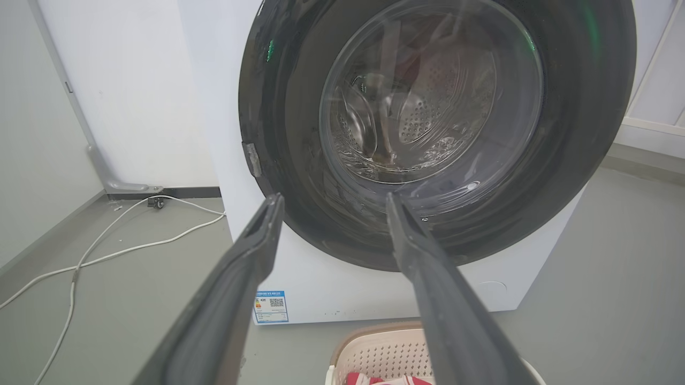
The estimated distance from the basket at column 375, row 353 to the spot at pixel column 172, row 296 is 57.0 cm.
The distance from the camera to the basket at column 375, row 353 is 47.4 cm.
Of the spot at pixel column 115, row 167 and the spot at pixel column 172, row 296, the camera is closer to the spot at pixel column 172, row 296.
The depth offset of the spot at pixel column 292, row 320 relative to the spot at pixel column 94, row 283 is -14.8 cm.
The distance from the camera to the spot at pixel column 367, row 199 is 42.9 cm.
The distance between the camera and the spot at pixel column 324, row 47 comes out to 30.6 cm.
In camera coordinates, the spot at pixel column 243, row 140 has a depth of 33.4 cm.
